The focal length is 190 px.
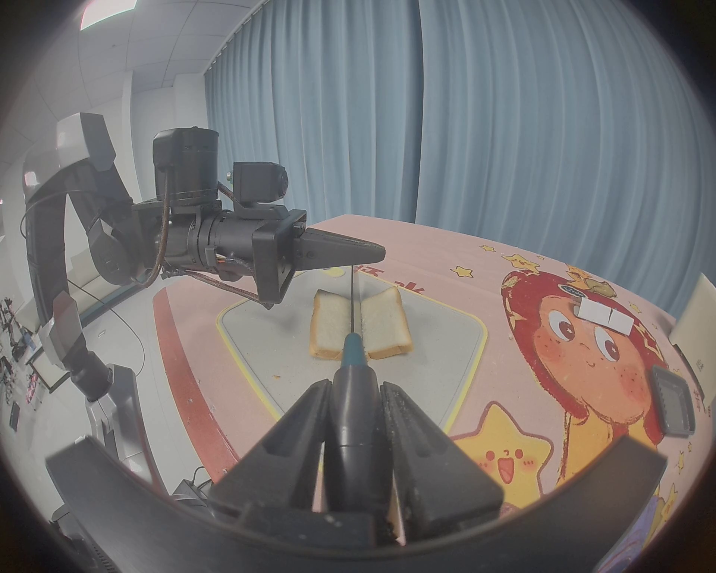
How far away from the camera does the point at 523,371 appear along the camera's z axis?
134 millimetres

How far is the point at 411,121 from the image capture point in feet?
2.428

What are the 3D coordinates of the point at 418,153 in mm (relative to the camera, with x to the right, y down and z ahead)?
(299, -657, 823)

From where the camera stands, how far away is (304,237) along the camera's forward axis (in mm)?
145

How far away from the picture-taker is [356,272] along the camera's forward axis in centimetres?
28.7

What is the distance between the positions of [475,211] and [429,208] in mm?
230

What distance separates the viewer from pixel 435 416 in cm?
11.4

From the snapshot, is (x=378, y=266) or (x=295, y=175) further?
(x=295, y=175)

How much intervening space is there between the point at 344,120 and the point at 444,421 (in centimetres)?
136.7

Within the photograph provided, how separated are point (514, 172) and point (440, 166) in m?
0.342

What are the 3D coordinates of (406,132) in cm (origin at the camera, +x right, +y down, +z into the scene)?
(23.8, -74.6, 77.6)

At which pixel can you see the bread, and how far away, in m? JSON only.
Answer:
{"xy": [380, 323], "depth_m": 0.175}

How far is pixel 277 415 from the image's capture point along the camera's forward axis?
0.386ft

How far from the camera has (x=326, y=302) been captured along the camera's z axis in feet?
0.598

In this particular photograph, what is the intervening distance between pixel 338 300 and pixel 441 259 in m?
0.225

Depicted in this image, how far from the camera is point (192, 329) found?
0.619 ft

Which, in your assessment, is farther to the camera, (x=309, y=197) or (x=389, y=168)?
(x=309, y=197)

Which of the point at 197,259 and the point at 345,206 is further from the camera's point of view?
the point at 345,206
